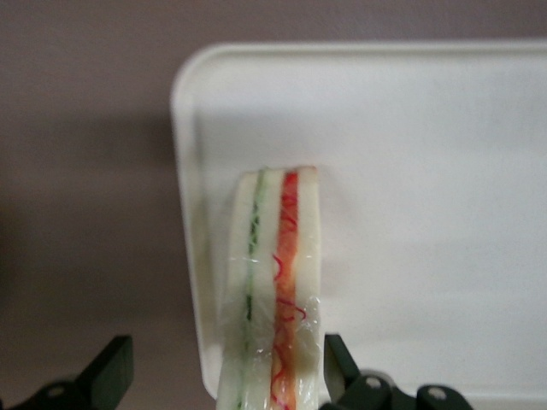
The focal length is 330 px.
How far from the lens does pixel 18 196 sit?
223 millimetres

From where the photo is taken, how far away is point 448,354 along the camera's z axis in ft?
0.831

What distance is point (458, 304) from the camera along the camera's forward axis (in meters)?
0.238

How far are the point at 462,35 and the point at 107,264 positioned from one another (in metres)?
0.270

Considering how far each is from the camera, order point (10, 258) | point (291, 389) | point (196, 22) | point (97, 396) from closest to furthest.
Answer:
1. point (97, 396)
2. point (291, 389)
3. point (196, 22)
4. point (10, 258)

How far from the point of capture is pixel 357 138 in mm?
202

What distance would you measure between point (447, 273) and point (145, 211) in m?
0.213

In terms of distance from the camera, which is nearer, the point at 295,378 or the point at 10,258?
the point at 295,378

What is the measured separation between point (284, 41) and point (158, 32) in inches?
2.82

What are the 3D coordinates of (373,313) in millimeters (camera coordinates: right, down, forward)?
(72, 76, 243)

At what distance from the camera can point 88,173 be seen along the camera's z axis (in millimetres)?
217

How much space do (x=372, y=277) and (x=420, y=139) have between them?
98 millimetres

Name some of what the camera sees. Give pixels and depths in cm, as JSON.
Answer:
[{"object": "wrapped sandwich", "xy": [272, 307], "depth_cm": 15.6}]

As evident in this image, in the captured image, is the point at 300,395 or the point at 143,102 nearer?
the point at 300,395

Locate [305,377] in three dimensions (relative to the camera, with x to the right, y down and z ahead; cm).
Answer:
(1.3, 7.3, 14.3)

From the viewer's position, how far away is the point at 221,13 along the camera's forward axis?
18.3 centimetres

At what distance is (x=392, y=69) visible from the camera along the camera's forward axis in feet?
0.618

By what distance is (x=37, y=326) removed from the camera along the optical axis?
0.260 metres
